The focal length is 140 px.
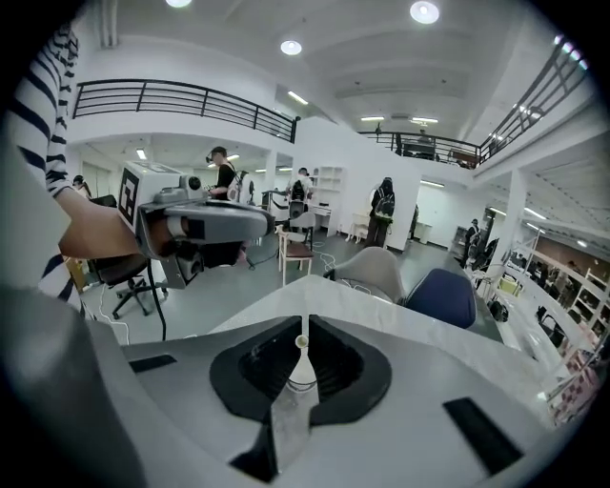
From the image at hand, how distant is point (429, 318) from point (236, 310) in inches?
58.11

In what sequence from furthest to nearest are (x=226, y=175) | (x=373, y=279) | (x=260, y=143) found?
(x=260, y=143), (x=226, y=175), (x=373, y=279)

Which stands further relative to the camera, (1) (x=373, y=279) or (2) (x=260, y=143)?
(2) (x=260, y=143)

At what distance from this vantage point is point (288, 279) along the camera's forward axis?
71.74 inches

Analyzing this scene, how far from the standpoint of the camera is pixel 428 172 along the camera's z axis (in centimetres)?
324.9

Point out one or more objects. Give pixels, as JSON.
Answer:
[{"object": "thin white straw", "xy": [301, 346]}]

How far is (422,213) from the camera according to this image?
13.524 ft

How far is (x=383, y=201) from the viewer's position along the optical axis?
109.16 inches

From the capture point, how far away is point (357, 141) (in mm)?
3069

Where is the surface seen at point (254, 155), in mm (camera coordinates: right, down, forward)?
(-1701, -2975, 4249)

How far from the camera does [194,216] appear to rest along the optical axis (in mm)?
110

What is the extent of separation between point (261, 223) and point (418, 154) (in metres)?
5.62

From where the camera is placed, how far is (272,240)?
2.99 m

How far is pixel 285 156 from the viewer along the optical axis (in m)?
4.23

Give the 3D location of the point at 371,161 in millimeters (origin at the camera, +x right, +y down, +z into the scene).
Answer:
(1608, -2020, 3052)

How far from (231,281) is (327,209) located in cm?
284.0

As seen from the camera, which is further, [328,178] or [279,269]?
[328,178]

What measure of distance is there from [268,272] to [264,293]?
16.52 inches
